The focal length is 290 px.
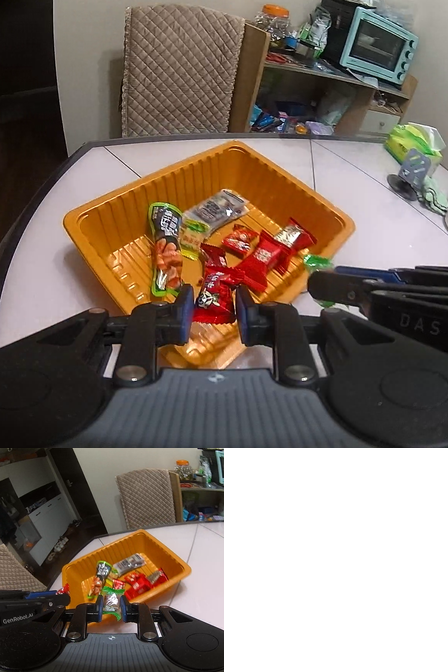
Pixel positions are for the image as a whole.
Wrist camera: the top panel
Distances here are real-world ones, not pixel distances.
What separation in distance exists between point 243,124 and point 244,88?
5.67 inches

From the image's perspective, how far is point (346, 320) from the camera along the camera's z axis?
8.7cm

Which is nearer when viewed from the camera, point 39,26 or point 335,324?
point 335,324

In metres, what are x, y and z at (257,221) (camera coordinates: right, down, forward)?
(0.047, -0.004, 0.401)

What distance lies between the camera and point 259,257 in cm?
32.3

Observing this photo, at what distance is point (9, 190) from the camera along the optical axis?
1.28 m

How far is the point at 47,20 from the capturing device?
1.64 meters

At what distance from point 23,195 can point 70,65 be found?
743 millimetres

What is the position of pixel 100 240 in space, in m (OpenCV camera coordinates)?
(-0.139, 0.018, 0.303)

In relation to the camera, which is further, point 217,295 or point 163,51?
point 163,51

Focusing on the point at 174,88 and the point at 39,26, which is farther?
the point at 39,26

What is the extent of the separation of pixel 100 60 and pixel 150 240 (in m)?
1.08

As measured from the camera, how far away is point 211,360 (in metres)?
0.20

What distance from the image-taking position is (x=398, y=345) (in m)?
0.06

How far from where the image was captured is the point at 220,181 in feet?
1.37

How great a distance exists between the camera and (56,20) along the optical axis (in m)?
0.79

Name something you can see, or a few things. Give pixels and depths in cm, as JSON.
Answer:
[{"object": "orange tray", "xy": [323, 208], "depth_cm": 35.3}, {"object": "red candy", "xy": [214, 299], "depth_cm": 14.7}]

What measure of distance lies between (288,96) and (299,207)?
121.6 centimetres
